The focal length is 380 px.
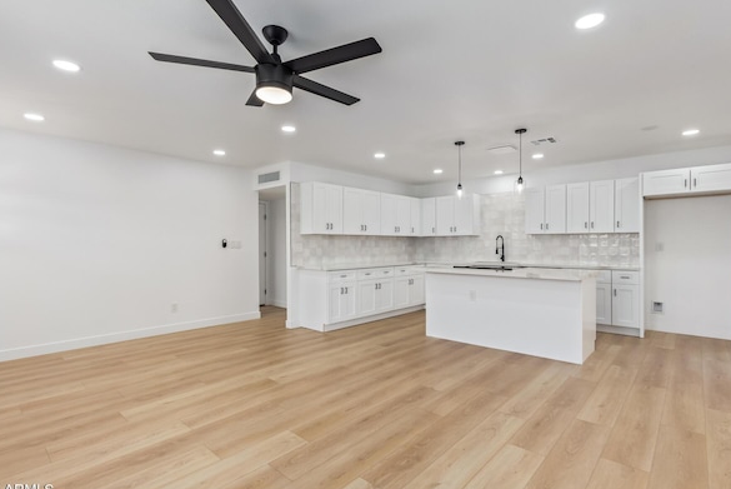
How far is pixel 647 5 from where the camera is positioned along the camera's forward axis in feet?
6.87

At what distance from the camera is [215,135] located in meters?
4.55

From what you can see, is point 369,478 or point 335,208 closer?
point 369,478

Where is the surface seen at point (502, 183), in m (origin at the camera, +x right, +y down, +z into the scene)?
(2.56, -1.14, 7.01)

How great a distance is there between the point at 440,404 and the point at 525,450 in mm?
775

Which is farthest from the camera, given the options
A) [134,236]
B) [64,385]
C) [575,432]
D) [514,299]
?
[134,236]

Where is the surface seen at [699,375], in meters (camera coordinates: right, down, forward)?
(3.26, 1.28, 3.67)

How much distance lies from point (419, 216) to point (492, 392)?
486 cm

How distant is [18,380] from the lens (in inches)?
142

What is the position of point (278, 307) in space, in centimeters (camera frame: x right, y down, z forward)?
(-189, 135, 807)

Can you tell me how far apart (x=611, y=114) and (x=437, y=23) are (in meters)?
2.56

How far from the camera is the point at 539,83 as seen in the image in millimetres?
3102

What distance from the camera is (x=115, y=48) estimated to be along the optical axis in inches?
101

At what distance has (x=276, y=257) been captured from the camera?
27.4ft

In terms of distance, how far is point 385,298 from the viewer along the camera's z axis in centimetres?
653

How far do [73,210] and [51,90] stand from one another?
201 cm

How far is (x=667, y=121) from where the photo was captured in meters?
4.03

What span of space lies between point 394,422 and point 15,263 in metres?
4.69

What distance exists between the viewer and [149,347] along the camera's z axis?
479 cm

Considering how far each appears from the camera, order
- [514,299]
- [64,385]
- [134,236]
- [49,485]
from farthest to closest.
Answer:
[134,236] → [514,299] → [64,385] → [49,485]

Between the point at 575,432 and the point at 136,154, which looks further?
the point at 136,154

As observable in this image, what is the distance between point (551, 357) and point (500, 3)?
3555 mm

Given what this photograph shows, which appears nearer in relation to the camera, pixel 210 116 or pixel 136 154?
pixel 210 116
